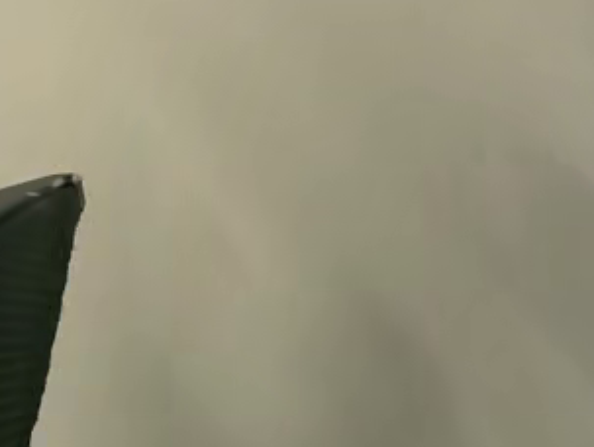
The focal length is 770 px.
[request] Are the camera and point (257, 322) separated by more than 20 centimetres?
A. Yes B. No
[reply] B. No
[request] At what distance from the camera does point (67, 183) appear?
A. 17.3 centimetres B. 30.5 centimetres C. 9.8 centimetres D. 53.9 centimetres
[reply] C. 9.8 centimetres
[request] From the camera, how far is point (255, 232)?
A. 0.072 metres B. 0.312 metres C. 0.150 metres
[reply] C. 0.150 metres
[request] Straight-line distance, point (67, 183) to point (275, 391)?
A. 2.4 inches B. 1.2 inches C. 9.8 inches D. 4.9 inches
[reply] A. 2.4 inches
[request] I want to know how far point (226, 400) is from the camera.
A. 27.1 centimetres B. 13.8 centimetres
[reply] B. 13.8 centimetres
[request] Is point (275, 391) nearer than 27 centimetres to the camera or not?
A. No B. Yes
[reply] B. Yes
